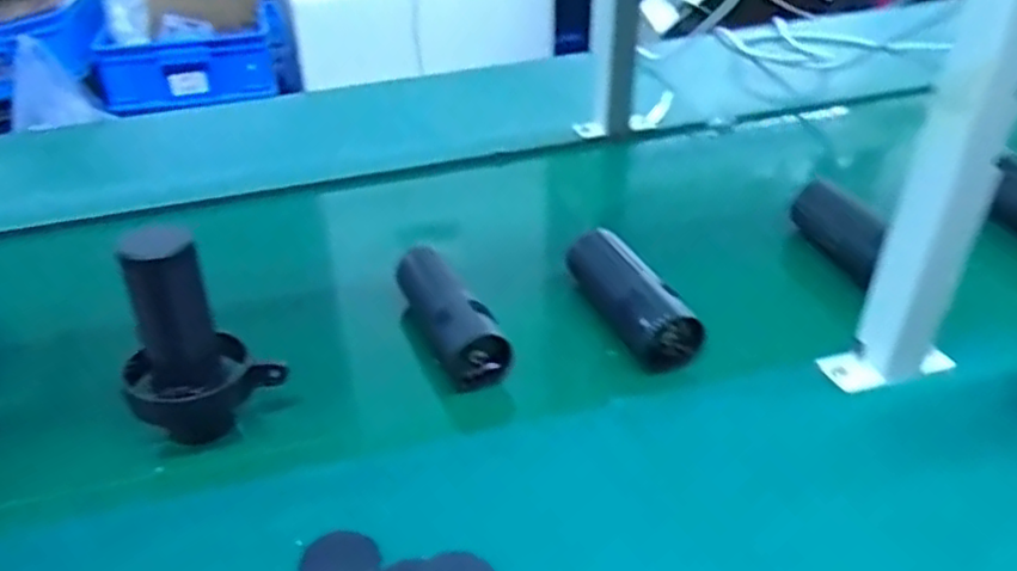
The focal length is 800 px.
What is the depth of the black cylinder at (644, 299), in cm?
72.1
